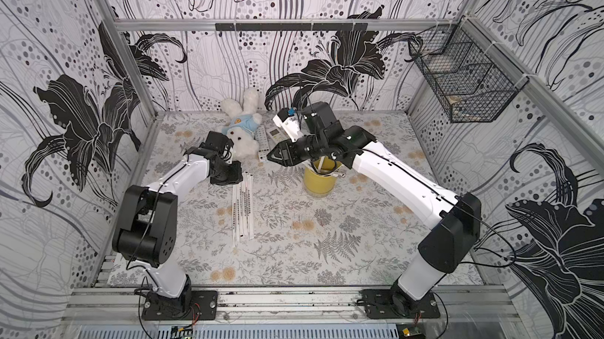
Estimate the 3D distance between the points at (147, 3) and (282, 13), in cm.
45.2
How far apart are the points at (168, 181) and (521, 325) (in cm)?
98.5
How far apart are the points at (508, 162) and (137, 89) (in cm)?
131.9
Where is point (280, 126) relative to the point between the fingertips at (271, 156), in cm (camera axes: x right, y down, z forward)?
2.3, -8.3, -6.0
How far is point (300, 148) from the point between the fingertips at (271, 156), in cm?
12.4
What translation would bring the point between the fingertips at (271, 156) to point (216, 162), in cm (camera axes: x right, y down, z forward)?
-14.5, 1.3, -5.0
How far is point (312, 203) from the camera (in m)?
0.957
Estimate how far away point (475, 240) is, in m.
0.488
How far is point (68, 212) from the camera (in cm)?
77.0
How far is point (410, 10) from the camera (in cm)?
92.7
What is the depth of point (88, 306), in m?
0.767
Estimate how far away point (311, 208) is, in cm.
94.4
